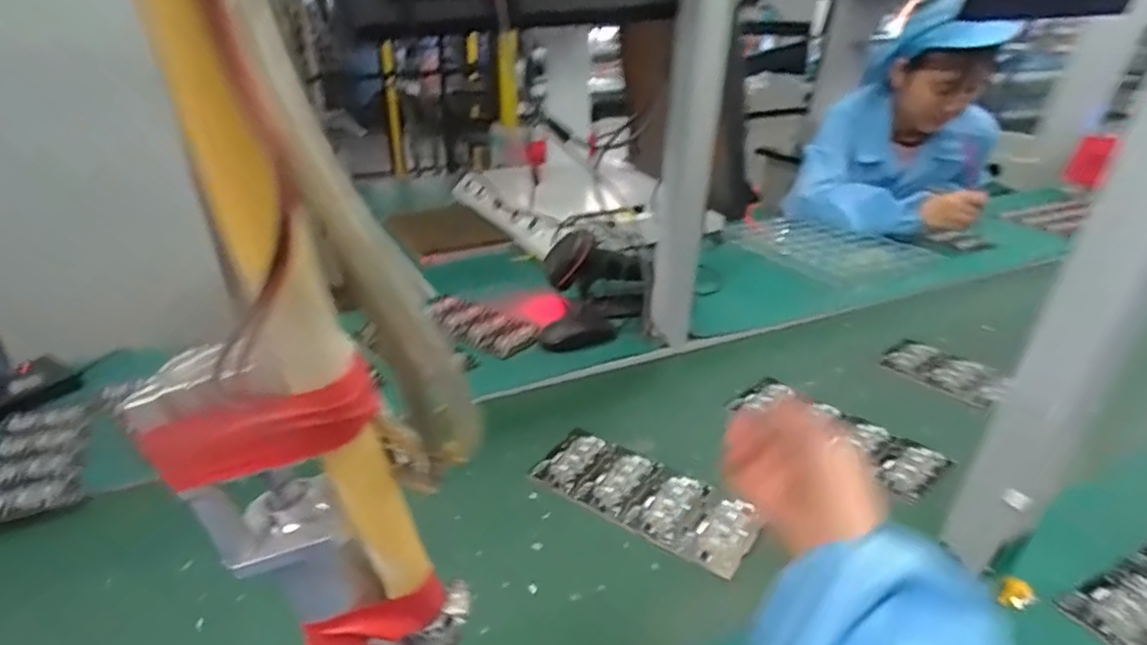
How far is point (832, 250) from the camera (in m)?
1.153
